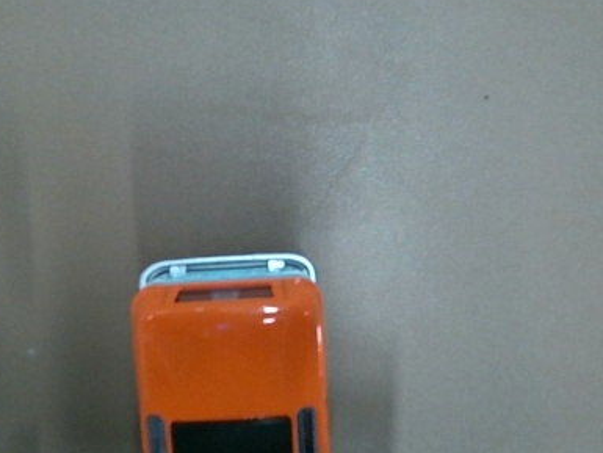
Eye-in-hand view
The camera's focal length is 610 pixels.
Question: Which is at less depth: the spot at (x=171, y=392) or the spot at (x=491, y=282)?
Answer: spot at (x=171, y=392)

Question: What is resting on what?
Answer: The toy vehicle is on a plain, flat surface.

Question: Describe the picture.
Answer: A shiny orange toy vehicle with a silvery bumper is partly in view on a plain greyish-brown surface.

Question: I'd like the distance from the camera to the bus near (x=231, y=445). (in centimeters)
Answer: 14.2

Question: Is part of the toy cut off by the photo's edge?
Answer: Yes, it runs out of view at the bottom.

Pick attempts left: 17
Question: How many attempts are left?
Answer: 17 pick attempts

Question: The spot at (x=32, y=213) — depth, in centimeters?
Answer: 18.4

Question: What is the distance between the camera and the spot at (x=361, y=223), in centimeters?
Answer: 19.7

